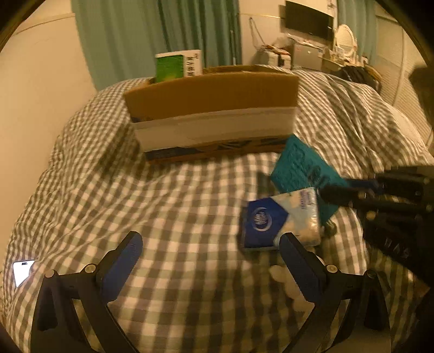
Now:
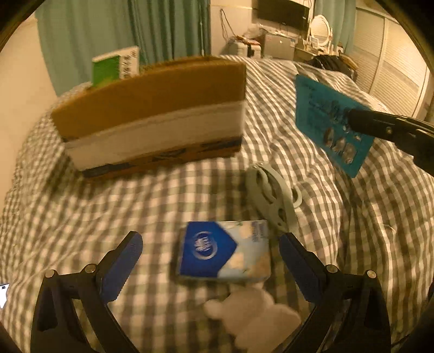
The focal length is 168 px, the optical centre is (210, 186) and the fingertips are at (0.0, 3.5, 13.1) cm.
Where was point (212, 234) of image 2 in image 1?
[268, 209]
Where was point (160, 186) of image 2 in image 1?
[227, 171]
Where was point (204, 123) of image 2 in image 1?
[265, 122]
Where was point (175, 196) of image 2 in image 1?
[241, 179]
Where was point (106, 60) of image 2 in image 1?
[169, 58]
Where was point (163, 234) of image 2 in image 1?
[234, 208]
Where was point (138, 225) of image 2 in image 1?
[210, 199]
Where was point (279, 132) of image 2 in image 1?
[316, 137]
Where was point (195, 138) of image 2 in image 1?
[257, 133]
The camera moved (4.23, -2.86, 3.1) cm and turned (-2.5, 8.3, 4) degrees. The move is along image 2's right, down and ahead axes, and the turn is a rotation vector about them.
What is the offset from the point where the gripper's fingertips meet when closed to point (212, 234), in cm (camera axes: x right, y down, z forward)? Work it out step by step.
Match in image 1: (268, 209)
Lens distortion: too large to triangulate
Depth ~ 13.3 cm
Right of the camera ~ 0.2 cm
Down from the camera ~ 4.0 cm
Offset = (right, down, depth) - fingertips = (0.2, 4.0, 13.3) - (0.0, 3.5, 13.1) = (0.2, 0.5, 0.2) cm
Between the fingers? yes
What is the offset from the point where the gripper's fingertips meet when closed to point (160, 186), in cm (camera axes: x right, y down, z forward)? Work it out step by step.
Match in image 1: (227, 171)
Lens distortion: small
Without the rotation = (227, 171) rotated by (2.5, -8.3, -4) degrees = (201, 163)
Shift in x = 201 - 160 = 41 px
Pixels from centre = 201 - 210 = -9 px
Depth = (focal length * move right - pixels from centre * move ahead) / shift = (168 * 4.23 - (-9) * 3.1) / 41 = (710.64 - (-27.9)) / 41 = 738.54 / 41 = 18.0 cm
Right of the camera ~ -5.5 cm
Down from the camera ~ 0.1 cm
Offset = (right, down, depth) - fingertips = (-5.5, 0.1, 18.0) - (0.0, 3.5, 13.1) = (-5.5, -3.4, 4.9) cm
Between the fingers? no
